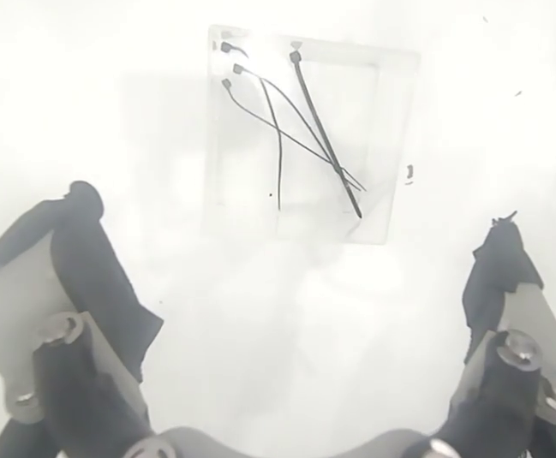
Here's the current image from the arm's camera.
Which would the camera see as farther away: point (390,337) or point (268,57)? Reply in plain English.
Farther: point (390,337)
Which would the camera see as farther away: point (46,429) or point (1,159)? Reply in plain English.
Farther: point (1,159)
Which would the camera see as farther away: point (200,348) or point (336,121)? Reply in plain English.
Farther: point (200,348)
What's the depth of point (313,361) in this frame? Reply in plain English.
268 millimetres from the camera.
